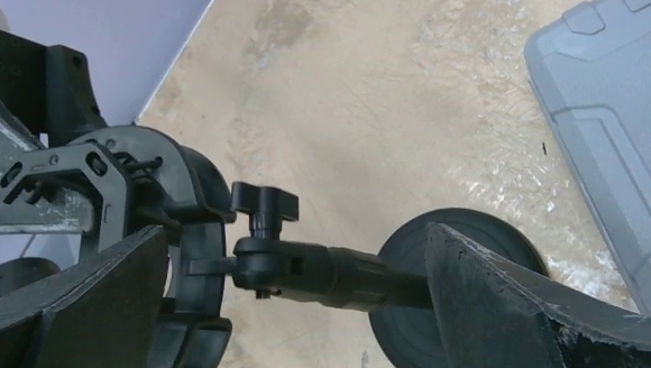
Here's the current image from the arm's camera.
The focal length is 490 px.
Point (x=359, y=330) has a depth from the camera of 34.0 cm.
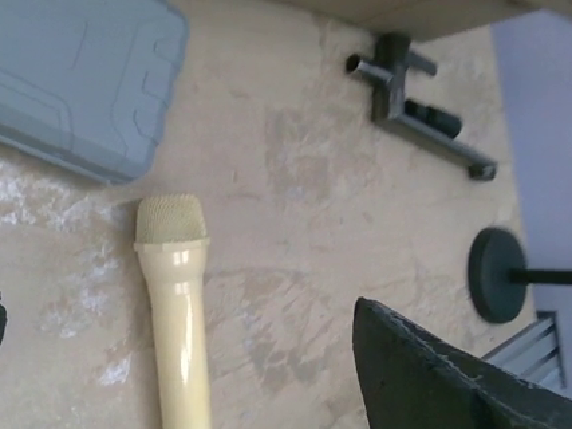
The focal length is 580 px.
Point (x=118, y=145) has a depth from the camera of 32.2 cm.
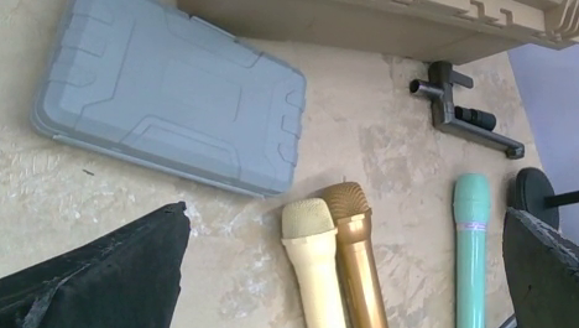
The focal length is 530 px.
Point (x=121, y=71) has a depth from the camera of 38.4 cm.
